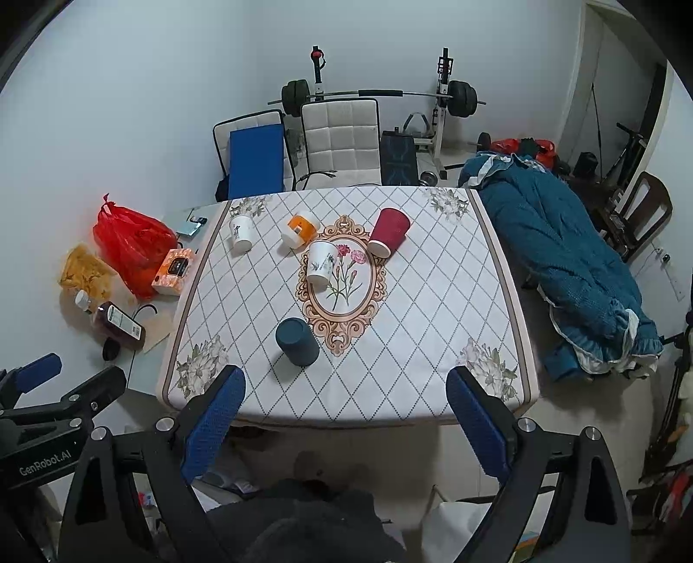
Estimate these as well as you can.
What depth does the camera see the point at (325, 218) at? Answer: Depth: 2.5 feet.
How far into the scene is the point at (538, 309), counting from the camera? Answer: The depth is 4.3 feet.
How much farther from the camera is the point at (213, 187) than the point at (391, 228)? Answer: Just about 2.1 feet.
